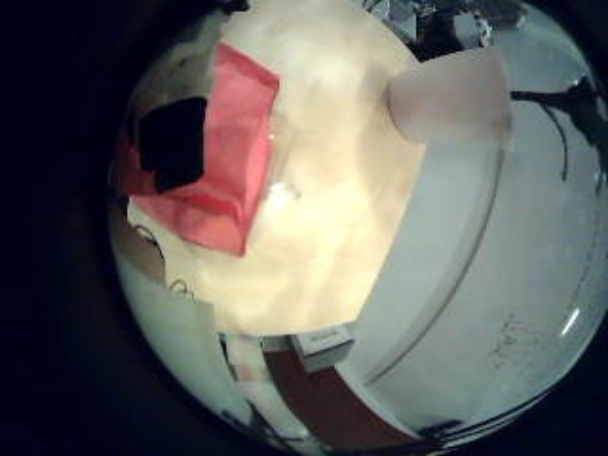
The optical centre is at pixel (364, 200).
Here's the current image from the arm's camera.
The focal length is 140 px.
Query: What depth does the camera see the spot at pixel (x=420, y=306) at in millimetres?
Result: 637 millimeters
Query: Tell me whether the spot at pixel (x=377, y=303) is closer to the camera than the spot at pixel (x=380, y=217). (Y/N)
Result: N
Query: From this vantage point, how far off is the spot at pixel (x=301, y=156) in millimetres?
Result: 186 millimeters
Query: What's the depth to the spot at pixel (x=399, y=280) in millimetres?
Result: 766 millimeters
Query: Measure the straight-line distance from the spot at pixel (x=380, y=217) to the spot at pixel (x=432, y=276). (in millimetres)
Result: 584 millimeters
Query: Is the spot at pixel (x=432, y=276) nearer the camera than the spot at pixel (x=424, y=101), or is it the reverse?
Result: the spot at pixel (x=424, y=101)
